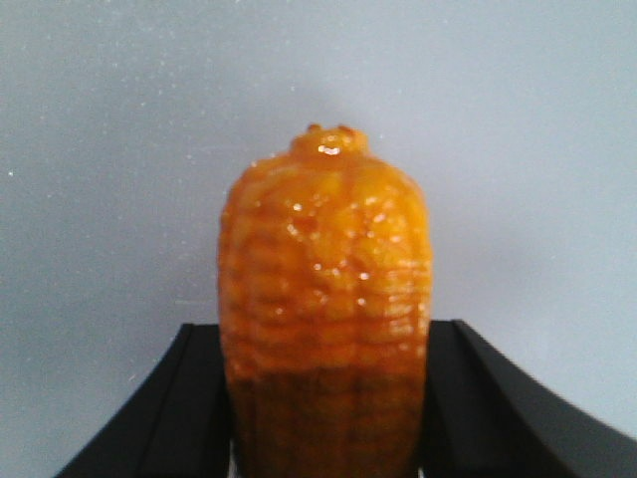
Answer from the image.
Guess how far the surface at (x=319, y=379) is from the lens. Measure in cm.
Approximately 8.2 cm.
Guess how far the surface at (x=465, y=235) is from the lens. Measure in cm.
Approximately 13.0 cm.
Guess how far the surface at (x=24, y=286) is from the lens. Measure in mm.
Approximately 122 mm.
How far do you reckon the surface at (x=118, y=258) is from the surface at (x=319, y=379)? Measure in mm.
Approximately 67 mm.
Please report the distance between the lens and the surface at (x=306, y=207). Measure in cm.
Approximately 8.1 cm.
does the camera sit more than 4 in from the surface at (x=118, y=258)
Yep.
